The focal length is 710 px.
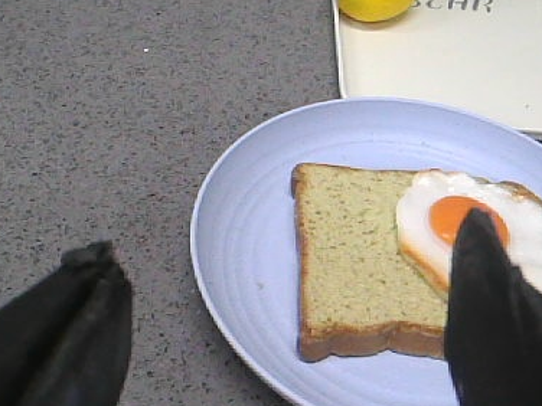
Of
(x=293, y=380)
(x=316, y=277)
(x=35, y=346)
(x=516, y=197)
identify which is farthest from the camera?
(x=516, y=197)

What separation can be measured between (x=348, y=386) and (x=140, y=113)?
0.752 feet

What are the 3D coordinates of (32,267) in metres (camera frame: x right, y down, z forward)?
(-0.117, 0.031, 0.361)

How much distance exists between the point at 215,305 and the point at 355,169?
0.12 metres

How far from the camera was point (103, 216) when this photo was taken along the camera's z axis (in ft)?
1.27

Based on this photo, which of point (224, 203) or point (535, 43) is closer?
point (224, 203)

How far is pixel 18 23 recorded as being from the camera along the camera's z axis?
0.52 metres

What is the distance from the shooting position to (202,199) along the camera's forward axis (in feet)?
1.17

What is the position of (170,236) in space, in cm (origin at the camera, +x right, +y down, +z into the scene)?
(-5.3, 1.8, 38.0)

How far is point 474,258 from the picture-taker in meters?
0.11

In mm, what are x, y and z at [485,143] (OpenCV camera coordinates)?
(128, -35, 415)

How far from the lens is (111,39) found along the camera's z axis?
1.691 feet

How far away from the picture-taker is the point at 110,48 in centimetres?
50.7

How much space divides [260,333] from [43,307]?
0.798 feet

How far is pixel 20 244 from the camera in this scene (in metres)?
0.37

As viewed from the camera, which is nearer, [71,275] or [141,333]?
[71,275]

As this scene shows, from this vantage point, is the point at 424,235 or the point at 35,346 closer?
the point at 35,346

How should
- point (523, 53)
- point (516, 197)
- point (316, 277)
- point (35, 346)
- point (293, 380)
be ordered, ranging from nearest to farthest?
point (35, 346) < point (293, 380) < point (316, 277) < point (516, 197) < point (523, 53)

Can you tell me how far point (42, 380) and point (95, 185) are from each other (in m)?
0.33

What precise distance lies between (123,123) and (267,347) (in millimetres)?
192

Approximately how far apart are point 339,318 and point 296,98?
201mm

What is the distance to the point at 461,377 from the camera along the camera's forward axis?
108mm

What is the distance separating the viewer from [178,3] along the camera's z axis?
0.56 meters
